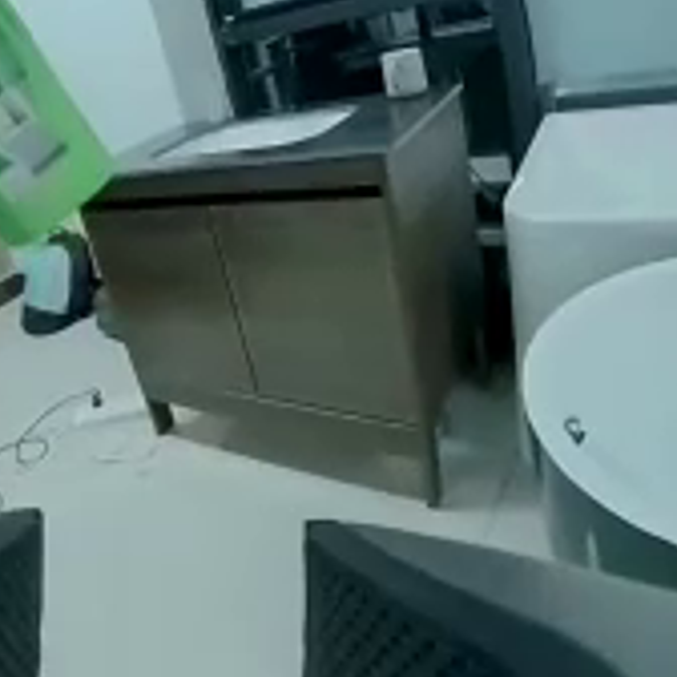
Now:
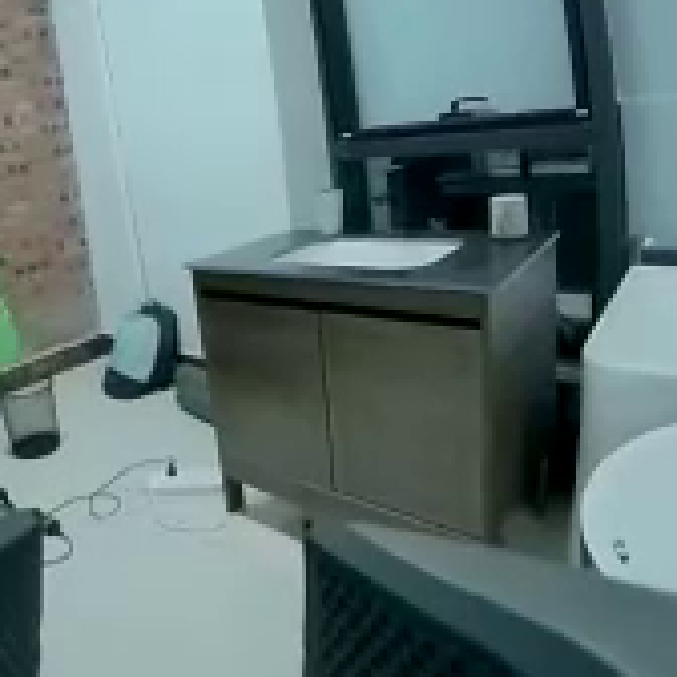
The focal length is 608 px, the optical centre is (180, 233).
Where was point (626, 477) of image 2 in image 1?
[568, 342]
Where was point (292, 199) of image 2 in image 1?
[180, 96]
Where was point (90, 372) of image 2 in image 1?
[7, 314]
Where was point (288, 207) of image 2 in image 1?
[177, 105]
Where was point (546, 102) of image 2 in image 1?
out of view
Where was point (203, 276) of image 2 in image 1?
[93, 189]
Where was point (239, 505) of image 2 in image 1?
[169, 427]
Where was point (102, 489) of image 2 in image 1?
[28, 434]
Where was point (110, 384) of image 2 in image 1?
[29, 323]
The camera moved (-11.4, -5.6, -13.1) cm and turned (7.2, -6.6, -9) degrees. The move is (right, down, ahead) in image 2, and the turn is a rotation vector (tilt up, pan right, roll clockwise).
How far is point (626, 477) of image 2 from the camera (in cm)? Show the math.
Same point in image 1: (568, 342)
Lens distortion: too large to triangulate
Depth ≈ 73.9 cm
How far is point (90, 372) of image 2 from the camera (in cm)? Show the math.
Same point in image 1: (7, 314)
Lens distortion: small
Corrected for the turn = (7, 314) rotated by (-7.2, 6.6, 9) degrees = (61, 367)
Disparity in x = 61 - 90 = -29 px
Pixels from centre = 61 - 180 = -119 px
Depth = (focal length * move right - pixels from centre * move ahead) / disparity = (608 * (-11.4) - (-119) * (-13.1)) / (-29) = (-6931.2 - 1558.9) / (-29) = -8490.1 / (-29) = 292.8 cm
